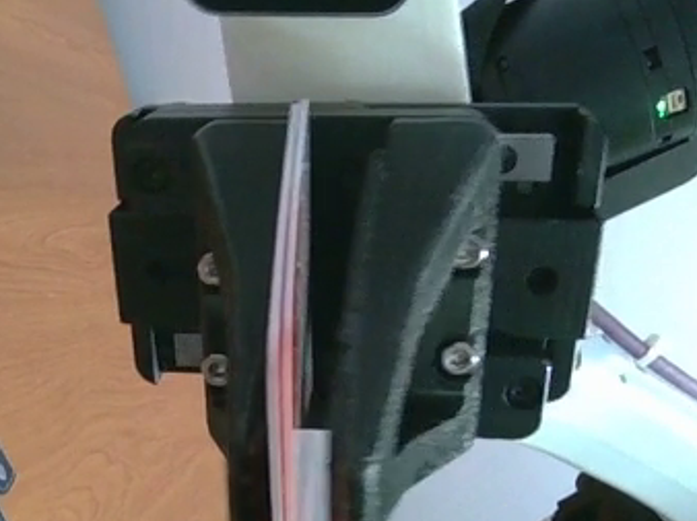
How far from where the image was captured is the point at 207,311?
16.0 cm

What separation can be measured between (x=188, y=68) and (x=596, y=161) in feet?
2.623

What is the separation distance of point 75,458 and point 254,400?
47.0 centimetres

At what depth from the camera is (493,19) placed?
0.238 metres

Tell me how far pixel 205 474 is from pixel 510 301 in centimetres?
61.9

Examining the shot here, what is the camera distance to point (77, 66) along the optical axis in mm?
747

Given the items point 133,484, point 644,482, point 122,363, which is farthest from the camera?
point 122,363

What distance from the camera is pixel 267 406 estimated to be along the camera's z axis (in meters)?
0.098

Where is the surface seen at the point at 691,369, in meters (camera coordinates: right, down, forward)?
(0.350, 0.114, 0.854)

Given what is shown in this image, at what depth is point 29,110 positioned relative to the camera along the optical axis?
2.035ft

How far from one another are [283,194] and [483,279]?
4.4cm

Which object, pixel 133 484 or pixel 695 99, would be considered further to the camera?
pixel 133 484

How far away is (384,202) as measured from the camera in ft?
0.427

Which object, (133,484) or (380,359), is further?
(133,484)

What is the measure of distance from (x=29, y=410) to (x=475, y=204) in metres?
0.425

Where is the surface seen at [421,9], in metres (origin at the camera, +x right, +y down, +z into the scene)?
(0.014, -0.050, 0.169)

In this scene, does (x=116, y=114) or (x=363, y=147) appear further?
(x=116, y=114)

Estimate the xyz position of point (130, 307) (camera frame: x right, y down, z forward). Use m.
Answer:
(-0.049, 0.011, 0.178)

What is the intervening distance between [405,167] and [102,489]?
1.565ft

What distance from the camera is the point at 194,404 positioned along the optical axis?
76.9 centimetres

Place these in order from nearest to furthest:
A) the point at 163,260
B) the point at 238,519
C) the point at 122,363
the point at 238,519 → the point at 163,260 → the point at 122,363

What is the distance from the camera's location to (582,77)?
0.741 feet

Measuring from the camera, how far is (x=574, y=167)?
0.170 metres
